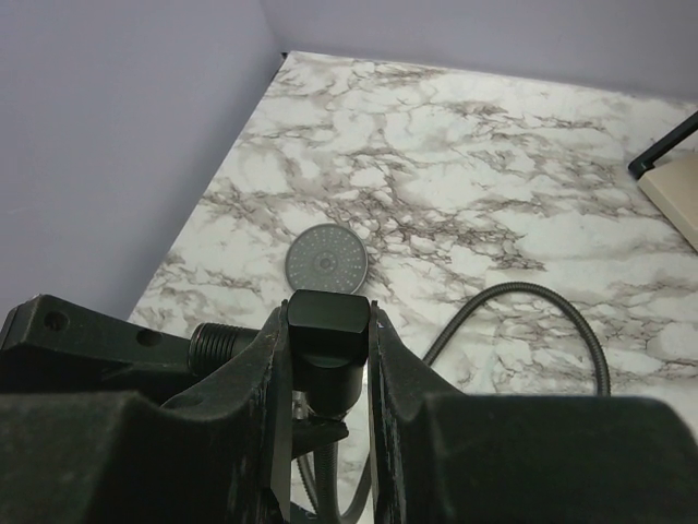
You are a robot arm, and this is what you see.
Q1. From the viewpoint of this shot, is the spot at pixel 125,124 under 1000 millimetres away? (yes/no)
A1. yes

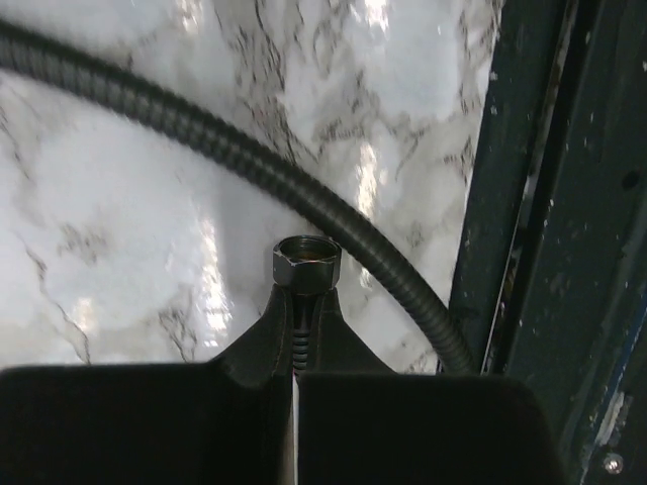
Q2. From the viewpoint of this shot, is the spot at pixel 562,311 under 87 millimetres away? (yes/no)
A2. no

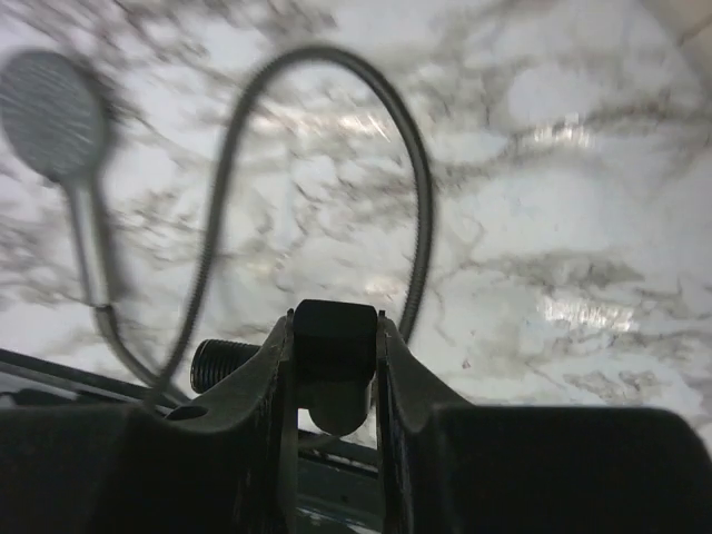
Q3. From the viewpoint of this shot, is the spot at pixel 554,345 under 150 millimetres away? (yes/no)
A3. no

